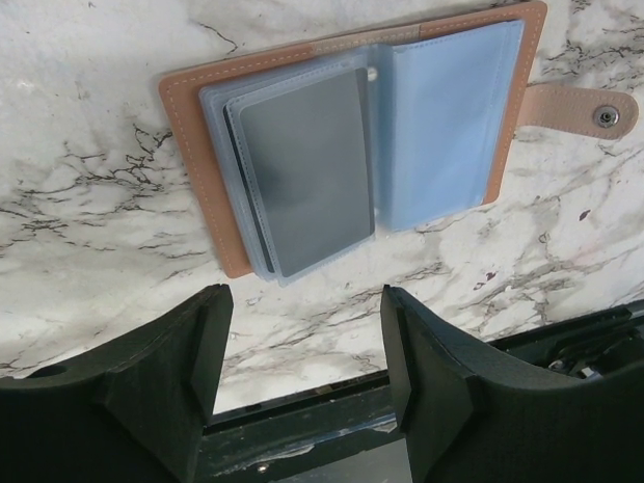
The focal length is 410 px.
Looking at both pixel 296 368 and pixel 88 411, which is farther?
pixel 296 368

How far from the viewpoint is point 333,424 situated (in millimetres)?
376

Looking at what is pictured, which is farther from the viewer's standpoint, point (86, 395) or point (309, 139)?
point (309, 139)

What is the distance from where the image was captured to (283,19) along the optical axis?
14.5 cm

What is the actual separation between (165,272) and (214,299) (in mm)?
80

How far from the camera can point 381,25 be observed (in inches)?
6.23

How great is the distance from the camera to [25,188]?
15.1cm

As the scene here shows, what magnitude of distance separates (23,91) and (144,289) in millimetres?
100

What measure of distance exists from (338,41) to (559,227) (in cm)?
22.6

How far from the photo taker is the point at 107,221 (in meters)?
0.171

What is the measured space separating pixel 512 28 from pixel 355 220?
10.3 centimetres

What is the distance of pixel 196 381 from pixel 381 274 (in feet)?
0.536

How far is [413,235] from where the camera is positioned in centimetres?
24.3

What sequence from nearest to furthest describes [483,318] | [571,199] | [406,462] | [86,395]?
[86,395]
[571,199]
[483,318]
[406,462]

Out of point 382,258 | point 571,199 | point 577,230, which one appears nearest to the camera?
point 382,258

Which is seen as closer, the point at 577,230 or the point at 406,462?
the point at 577,230

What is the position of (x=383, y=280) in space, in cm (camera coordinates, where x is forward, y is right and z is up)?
(26.2, 4.0, -2.5)

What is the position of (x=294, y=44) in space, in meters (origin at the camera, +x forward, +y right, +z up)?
(0.152, -0.010, 0.074)

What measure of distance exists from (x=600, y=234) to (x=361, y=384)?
229 mm

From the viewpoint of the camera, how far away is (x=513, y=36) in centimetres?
16.6

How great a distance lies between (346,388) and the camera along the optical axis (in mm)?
344

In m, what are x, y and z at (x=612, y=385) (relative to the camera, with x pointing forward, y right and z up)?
(0.039, 0.028, -0.014)

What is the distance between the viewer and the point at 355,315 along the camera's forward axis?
0.276 m
